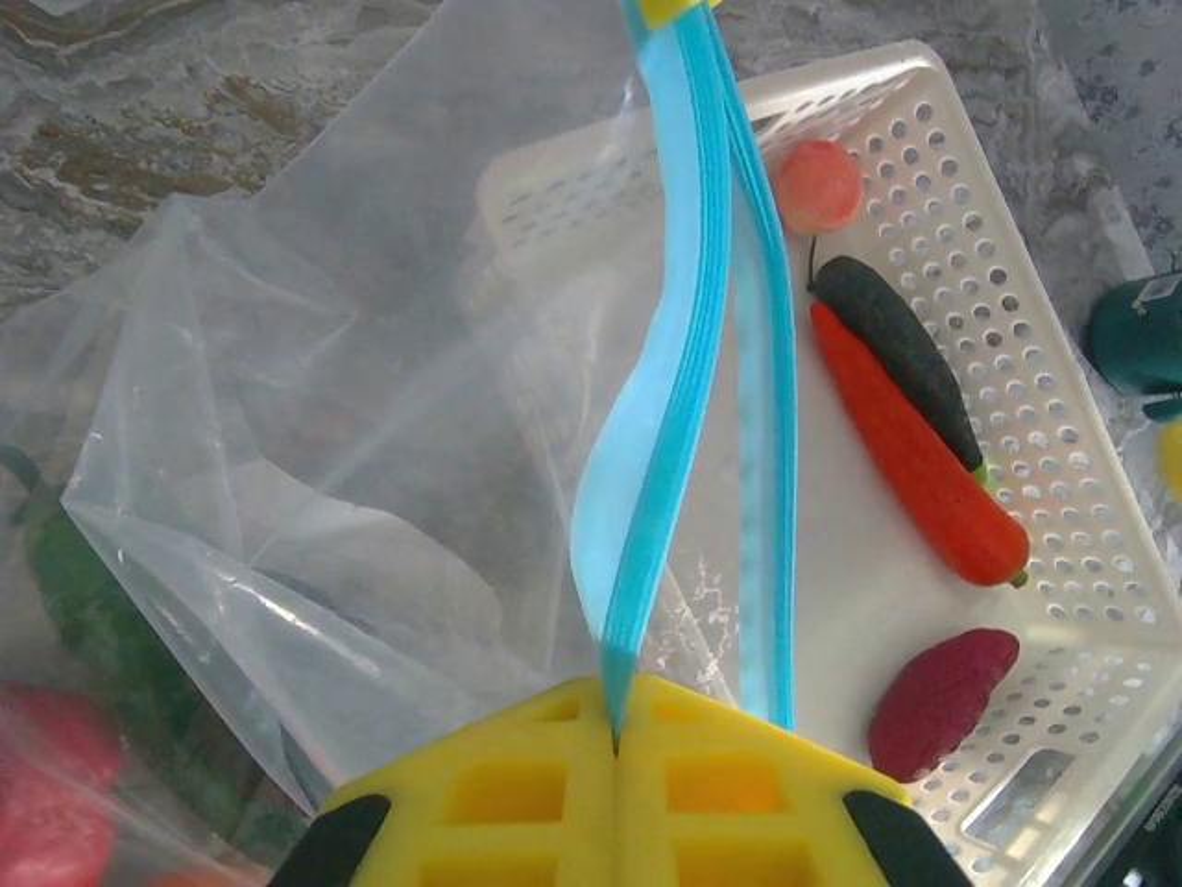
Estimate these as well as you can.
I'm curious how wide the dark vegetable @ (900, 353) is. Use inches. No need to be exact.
That'd be about 1 inch.
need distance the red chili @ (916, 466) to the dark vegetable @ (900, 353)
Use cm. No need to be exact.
approx 6 centimeters
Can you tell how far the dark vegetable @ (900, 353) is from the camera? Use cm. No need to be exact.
The depth is 37 centimeters.
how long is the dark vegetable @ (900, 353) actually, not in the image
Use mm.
Probably 118 millimeters.
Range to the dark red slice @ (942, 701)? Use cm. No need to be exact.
Looks like 35 centimeters.
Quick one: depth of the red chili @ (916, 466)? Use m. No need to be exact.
Its depth is about 0.38 meters.
